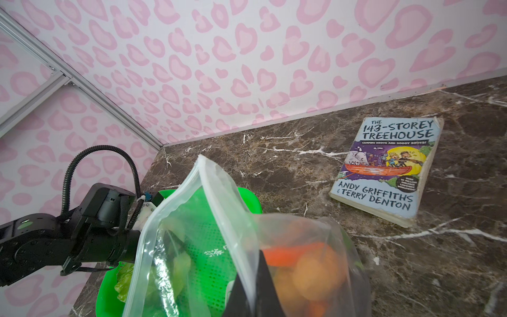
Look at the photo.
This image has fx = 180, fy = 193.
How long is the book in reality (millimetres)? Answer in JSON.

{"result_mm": 200}

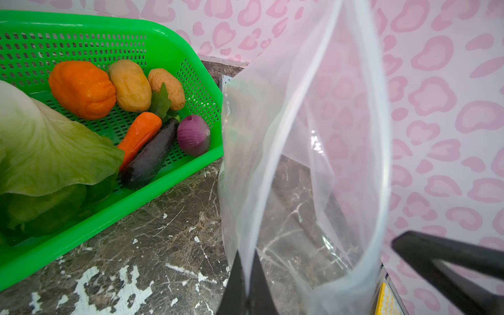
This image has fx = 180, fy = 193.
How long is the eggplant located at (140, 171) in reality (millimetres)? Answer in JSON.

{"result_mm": 119}

